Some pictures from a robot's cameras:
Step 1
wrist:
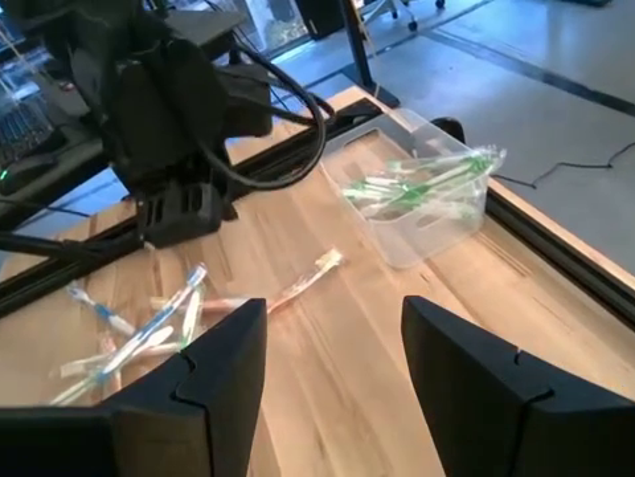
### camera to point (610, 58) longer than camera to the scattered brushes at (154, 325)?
Yes

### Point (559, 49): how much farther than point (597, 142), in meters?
0.59

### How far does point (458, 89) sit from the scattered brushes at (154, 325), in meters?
2.31

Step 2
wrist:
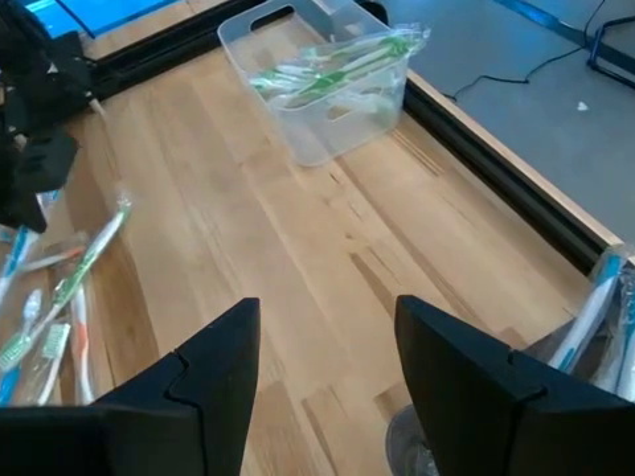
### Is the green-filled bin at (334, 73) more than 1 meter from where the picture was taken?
No

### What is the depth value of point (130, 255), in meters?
0.41

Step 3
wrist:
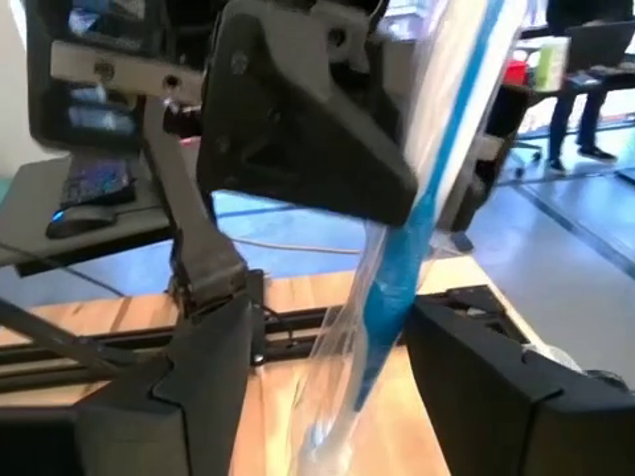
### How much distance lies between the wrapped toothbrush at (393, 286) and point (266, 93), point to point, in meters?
0.07

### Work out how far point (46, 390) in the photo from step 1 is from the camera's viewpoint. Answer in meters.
0.51

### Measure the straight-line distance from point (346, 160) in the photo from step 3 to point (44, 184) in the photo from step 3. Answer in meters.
1.13

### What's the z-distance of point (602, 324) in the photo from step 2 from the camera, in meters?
0.24

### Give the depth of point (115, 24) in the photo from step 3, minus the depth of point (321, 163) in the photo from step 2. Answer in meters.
-0.30

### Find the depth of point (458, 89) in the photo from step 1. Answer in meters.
2.39

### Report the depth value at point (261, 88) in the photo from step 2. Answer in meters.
0.49

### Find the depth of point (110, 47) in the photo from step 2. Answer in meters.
0.65

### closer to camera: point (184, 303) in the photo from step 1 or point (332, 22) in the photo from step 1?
point (184, 303) in the photo from step 1

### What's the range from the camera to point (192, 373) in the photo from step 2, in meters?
0.06

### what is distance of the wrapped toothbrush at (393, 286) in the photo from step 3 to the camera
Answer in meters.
0.10

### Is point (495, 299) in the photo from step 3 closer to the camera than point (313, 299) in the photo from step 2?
No

